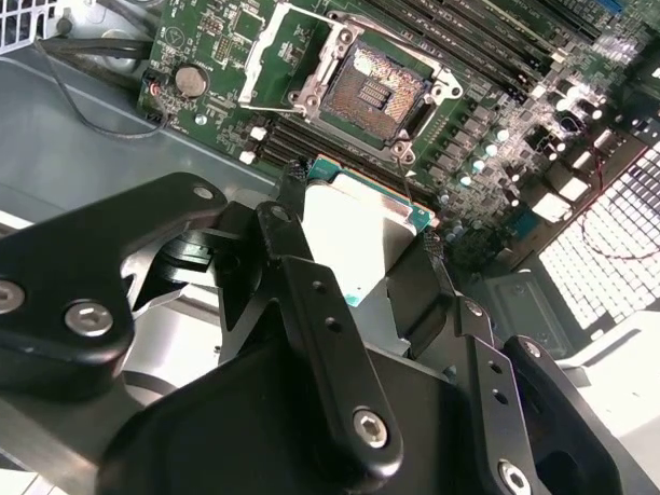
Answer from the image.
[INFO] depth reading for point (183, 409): 6 centimeters
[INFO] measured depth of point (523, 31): 26 centimeters
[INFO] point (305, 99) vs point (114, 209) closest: point (114, 209)
